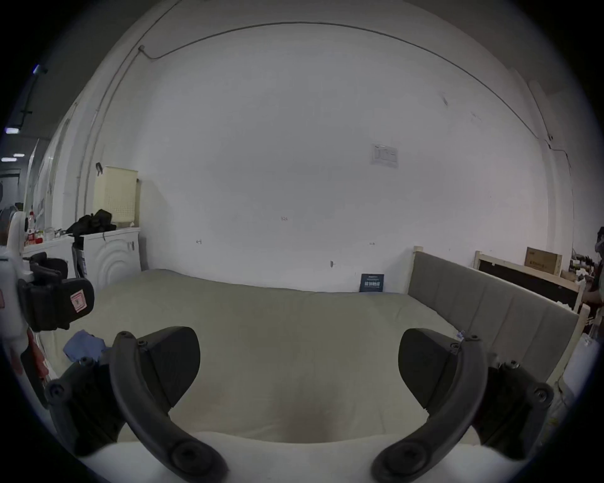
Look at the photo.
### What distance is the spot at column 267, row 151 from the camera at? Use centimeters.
110.1 cm

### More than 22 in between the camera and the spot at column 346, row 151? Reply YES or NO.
YES

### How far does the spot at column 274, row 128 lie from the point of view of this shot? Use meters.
1.079 m

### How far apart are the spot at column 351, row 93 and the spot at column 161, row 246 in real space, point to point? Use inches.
76.6 in

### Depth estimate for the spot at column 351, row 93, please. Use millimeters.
1029 mm

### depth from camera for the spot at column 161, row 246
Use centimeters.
119.6 cm

